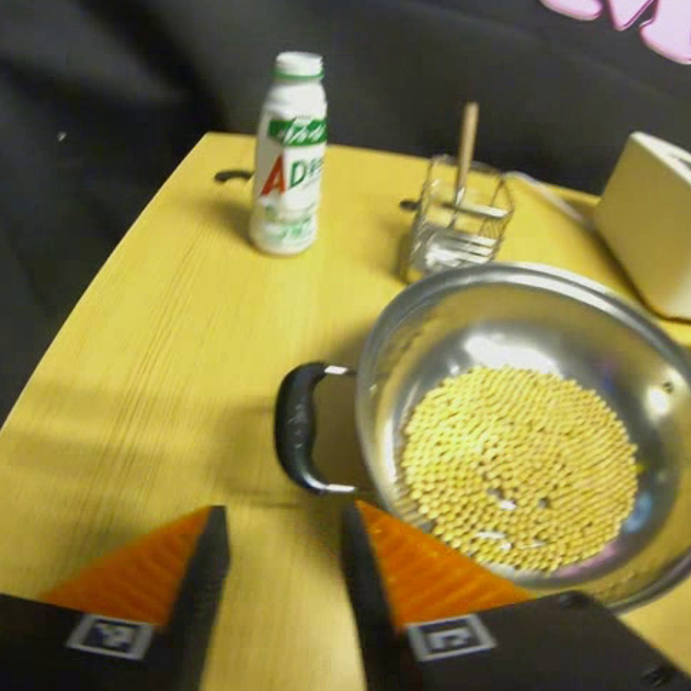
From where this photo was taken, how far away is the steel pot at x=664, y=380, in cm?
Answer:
26.8 centimetres
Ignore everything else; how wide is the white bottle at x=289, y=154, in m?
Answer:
0.055 metres
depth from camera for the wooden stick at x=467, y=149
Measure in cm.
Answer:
40.9 centimetres
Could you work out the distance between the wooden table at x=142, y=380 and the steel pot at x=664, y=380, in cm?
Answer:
39.1 centimetres
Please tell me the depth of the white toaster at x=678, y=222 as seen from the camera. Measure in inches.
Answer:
14.7 inches
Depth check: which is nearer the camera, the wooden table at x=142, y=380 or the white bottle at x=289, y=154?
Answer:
The wooden table
